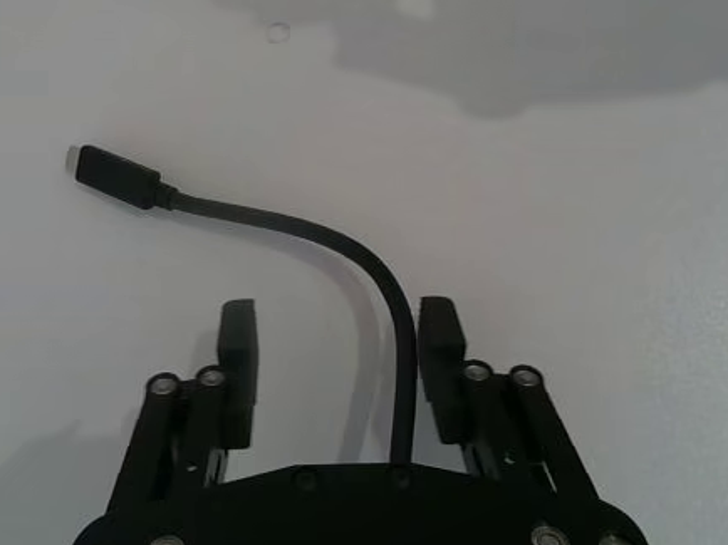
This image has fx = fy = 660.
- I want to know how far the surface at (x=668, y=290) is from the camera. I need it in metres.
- 0.170 metres
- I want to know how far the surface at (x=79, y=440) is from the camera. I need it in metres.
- 0.187 metres
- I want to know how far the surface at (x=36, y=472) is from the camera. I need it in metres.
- 0.188 metres
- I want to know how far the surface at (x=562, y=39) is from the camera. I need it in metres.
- 0.184 metres
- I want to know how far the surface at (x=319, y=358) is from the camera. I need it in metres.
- 0.180 metres
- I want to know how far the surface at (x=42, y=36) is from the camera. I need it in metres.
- 0.207 metres
